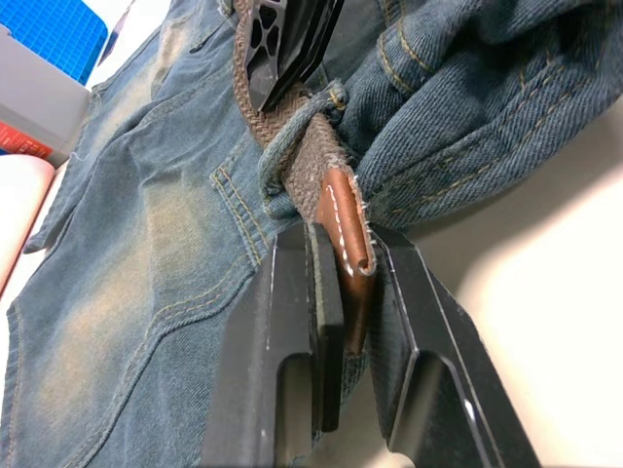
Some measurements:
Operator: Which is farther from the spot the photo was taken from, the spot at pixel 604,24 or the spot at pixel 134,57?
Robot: The spot at pixel 134,57.
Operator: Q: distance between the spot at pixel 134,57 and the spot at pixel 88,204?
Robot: Approx. 0.278 m.
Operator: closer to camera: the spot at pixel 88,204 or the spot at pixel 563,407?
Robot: The spot at pixel 563,407.
